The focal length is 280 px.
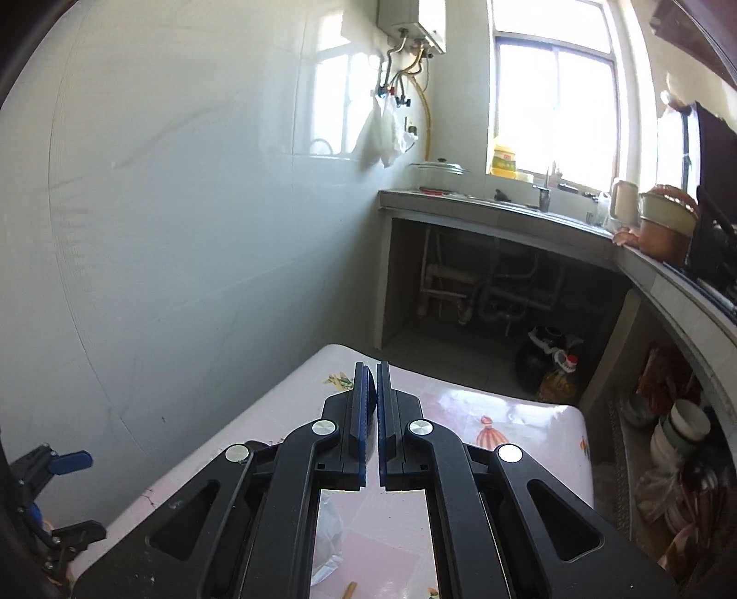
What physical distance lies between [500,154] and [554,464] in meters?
1.466

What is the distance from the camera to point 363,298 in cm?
120.9

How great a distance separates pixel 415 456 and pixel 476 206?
1.002 metres

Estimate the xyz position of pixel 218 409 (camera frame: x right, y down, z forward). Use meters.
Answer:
(-0.425, 0.284, 0.638)

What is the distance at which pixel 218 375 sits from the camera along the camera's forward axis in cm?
62.3

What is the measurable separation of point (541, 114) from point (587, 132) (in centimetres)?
28.7

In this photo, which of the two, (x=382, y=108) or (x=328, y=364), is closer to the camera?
(x=328, y=364)

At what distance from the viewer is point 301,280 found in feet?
2.713

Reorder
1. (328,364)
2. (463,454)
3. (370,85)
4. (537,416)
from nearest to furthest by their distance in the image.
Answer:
(463,454) < (537,416) < (328,364) < (370,85)

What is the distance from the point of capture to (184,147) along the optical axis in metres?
0.392

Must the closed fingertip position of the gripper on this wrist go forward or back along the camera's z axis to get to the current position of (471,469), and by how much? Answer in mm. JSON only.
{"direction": "back", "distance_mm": 65}

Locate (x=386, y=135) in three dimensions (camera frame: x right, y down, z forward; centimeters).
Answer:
(3.7, -62.4, 92.2)

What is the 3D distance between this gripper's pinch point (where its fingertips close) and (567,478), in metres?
0.422

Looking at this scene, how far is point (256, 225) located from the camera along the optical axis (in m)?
0.623

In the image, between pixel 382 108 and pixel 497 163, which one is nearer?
pixel 382 108

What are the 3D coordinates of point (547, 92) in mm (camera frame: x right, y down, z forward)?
(971, -1196, 1046)

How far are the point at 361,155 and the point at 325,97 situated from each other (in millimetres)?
271

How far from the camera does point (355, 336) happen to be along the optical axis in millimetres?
1234

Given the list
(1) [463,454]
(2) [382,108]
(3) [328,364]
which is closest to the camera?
(1) [463,454]

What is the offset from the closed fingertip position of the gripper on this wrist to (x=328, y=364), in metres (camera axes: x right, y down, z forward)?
(-0.100, 0.089, 0.440)

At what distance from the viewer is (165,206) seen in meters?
0.404

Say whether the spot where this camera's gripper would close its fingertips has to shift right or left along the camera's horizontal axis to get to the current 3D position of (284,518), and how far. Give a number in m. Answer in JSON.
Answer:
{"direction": "left", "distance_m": 0.020}

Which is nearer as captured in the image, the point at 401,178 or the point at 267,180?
the point at 267,180

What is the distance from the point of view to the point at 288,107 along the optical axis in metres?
0.568

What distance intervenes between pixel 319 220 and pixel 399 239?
51.7 centimetres

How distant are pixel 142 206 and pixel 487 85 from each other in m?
1.635

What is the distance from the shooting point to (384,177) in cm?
108.2
